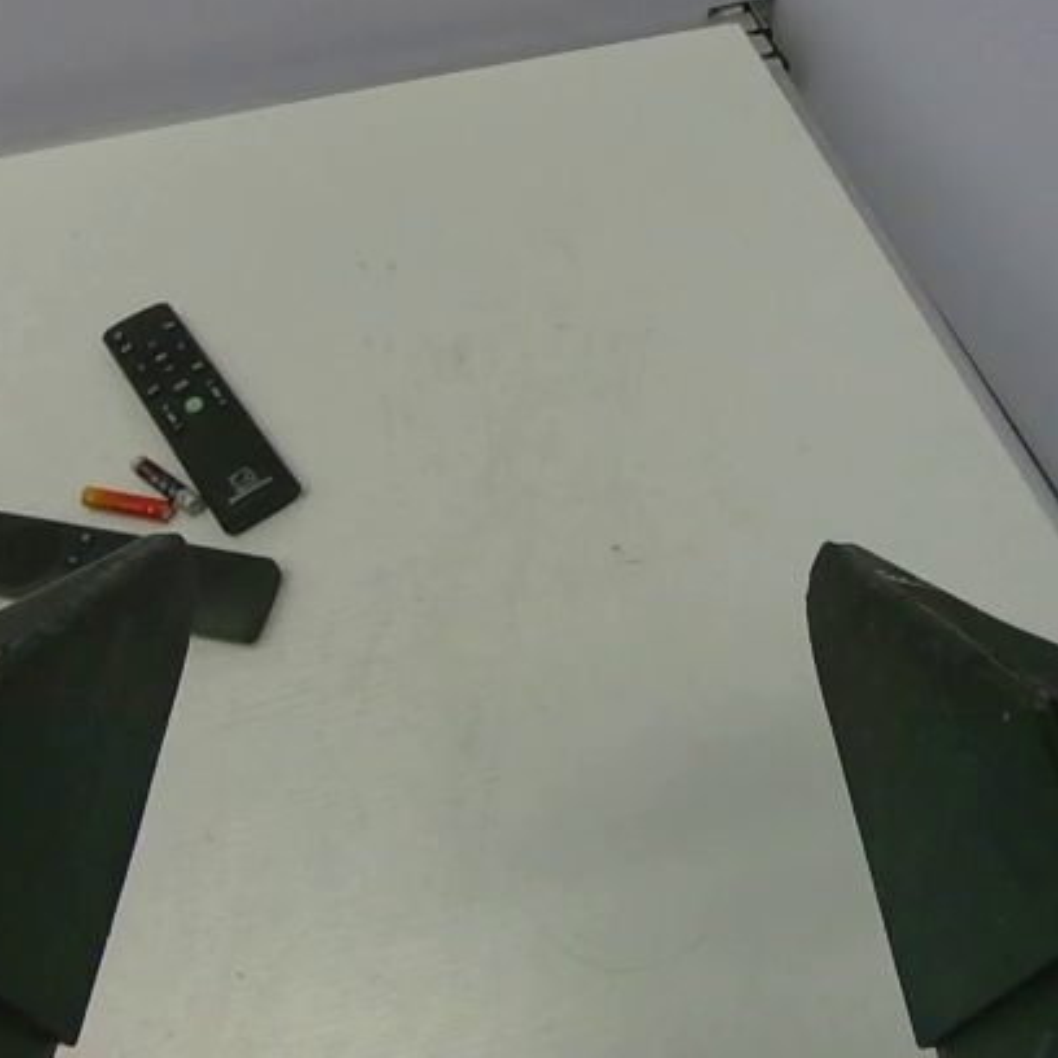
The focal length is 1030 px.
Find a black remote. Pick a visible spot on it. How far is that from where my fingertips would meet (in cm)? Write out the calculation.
Where the fingertips would meet: pixel (495, 561), depth ≈ 14.9 cm
Black remote: pixel (224, 449), depth ≈ 47.1 cm
Forward = object depth − fingertip depth = 47.1 − 14.9 = 32.2 cm
Right of the fingertips ≈ -13.2 cm
Down from the fingertips ≈ -1.0 cm
Distance = √(forward² + right² + down²) = √(32.2² + (-13.2)² + (-1.0)²) = 34.8 cm
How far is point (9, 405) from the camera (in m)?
0.515
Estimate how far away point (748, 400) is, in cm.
48.3
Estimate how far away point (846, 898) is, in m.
0.350
